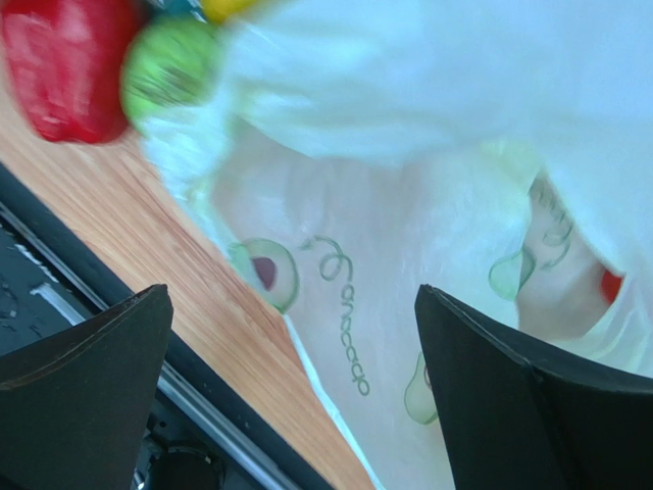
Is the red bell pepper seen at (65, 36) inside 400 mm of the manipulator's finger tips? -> yes
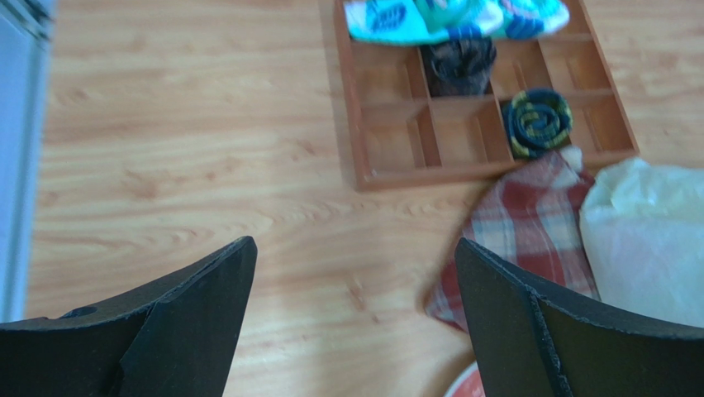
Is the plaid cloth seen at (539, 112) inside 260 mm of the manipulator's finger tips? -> no
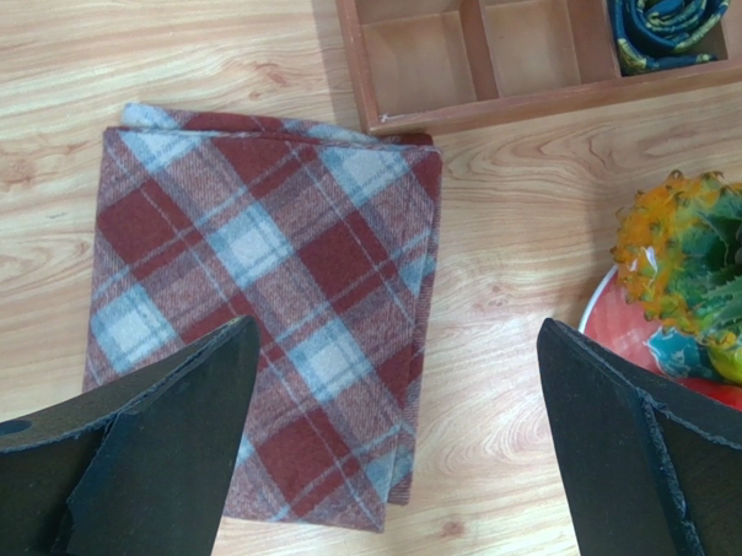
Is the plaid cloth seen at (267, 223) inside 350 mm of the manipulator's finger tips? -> yes
